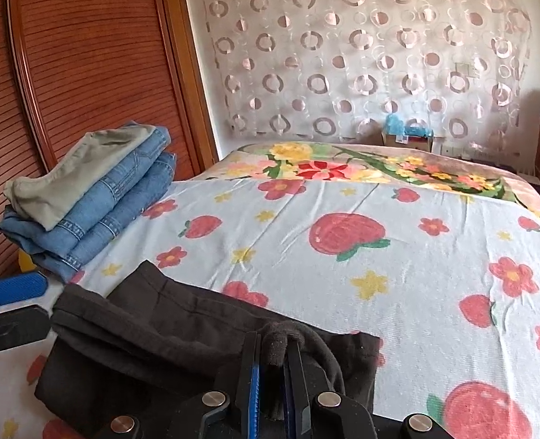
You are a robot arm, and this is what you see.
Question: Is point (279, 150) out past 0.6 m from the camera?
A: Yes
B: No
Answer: A: Yes

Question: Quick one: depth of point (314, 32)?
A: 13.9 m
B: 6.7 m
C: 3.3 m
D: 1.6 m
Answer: D: 1.6 m

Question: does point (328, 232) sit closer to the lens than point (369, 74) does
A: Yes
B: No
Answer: A: Yes

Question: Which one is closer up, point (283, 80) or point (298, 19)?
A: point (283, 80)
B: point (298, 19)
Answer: B: point (298, 19)

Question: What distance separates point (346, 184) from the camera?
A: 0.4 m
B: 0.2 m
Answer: A: 0.4 m

